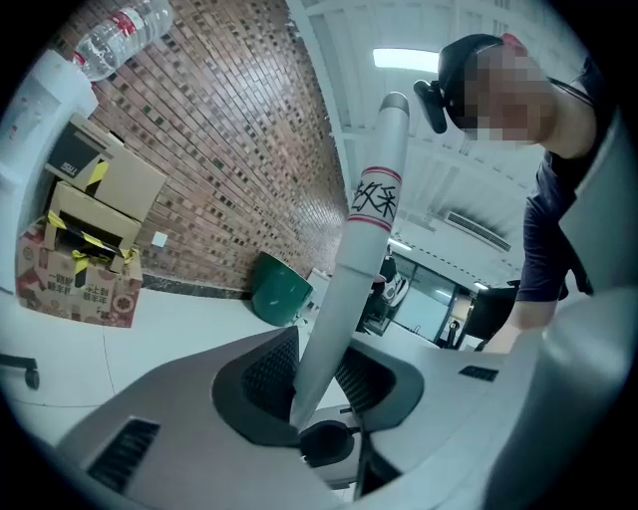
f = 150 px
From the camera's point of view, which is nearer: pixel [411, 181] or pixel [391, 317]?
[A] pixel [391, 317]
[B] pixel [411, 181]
[B] pixel [411, 181]
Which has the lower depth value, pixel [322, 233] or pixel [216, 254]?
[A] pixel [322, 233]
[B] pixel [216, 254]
[B] pixel [216, 254]
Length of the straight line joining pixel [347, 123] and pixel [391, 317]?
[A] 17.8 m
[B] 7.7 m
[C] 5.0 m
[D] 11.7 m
[C] 5.0 m
